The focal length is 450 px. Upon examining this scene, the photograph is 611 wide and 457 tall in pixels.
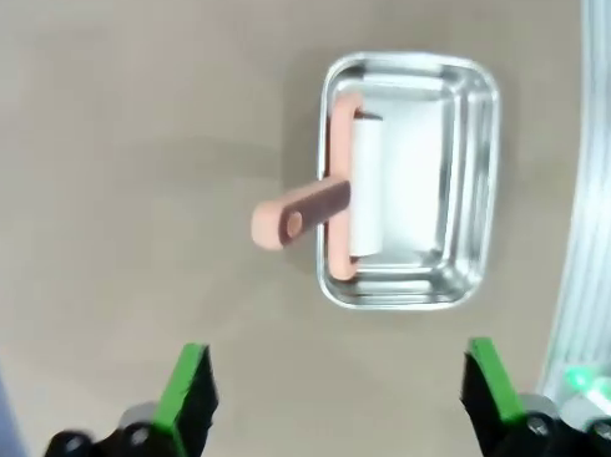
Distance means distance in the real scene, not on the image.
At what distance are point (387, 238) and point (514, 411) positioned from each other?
0.283m

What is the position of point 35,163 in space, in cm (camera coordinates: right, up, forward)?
(-24.1, 5.7, 35.2)

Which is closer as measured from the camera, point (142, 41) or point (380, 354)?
point (142, 41)

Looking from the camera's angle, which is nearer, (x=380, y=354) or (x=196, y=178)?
(x=196, y=178)

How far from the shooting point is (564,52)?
0.340 meters

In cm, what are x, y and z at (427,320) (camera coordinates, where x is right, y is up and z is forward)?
(11.0, -8.4, 39.7)

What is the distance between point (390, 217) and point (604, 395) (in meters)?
0.501

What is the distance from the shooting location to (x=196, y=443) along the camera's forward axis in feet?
0.381

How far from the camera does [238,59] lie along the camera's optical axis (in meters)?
0.340

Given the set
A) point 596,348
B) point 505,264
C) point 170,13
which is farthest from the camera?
point 596,348

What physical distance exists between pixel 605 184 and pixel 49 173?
65.3 centimetres

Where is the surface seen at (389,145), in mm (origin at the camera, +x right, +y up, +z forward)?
(68, 68, 358)

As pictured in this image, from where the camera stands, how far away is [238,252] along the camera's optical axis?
14.84 inches

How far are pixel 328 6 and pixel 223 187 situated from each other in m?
0.169

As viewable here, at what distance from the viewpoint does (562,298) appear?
55.5 cm

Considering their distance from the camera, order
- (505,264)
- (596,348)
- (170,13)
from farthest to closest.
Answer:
(596,348) → (505,264) → (170,13)

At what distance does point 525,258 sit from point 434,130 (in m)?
0.149

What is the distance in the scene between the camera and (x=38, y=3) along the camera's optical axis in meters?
0.318

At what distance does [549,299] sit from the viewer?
396 mm

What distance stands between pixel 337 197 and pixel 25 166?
28.5 cm

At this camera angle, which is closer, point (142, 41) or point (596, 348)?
point (142, 41)

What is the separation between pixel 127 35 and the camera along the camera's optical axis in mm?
331

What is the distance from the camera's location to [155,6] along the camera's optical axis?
32.7cm
